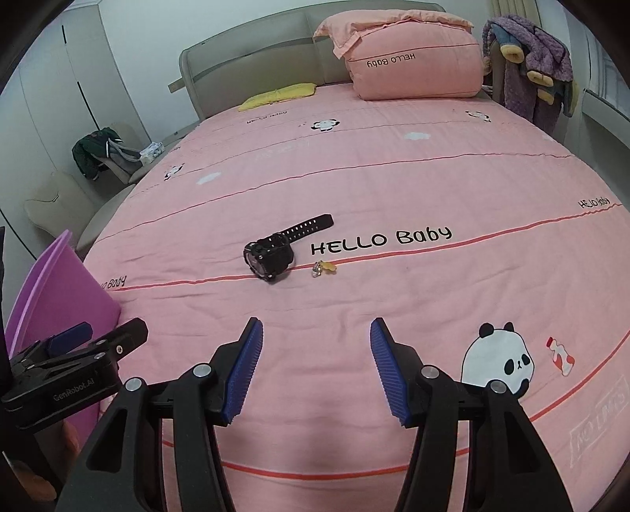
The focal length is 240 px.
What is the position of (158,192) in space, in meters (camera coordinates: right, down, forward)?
(-0.539, -0.263, 0.667)

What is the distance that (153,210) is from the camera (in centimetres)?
57.5

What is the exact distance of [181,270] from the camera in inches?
14.53

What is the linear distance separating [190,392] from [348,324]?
0.199 m

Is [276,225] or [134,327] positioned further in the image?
[276,225]

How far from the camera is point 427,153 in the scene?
0.458 m

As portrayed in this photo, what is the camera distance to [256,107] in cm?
117.6

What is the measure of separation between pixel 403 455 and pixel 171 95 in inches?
93.84

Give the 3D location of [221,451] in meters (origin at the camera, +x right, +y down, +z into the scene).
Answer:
(-0.093, 0.179, 0.174)

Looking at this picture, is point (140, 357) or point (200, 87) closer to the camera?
point (140, 357)

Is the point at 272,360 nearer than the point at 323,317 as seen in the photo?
Yes

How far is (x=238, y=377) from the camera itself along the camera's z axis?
80 millimetres

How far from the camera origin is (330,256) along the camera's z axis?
0.316 meters

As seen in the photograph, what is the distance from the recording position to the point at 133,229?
542 mm

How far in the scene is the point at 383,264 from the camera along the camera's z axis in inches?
11.44

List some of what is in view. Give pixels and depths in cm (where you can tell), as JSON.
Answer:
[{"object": "folded pink quilt", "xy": [410, 59]}, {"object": "purple bin", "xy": [54, 299]}, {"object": "black wristwatch", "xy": [271, 257], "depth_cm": 29.3}]

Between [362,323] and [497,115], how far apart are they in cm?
101.0

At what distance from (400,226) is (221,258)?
0.910 ft
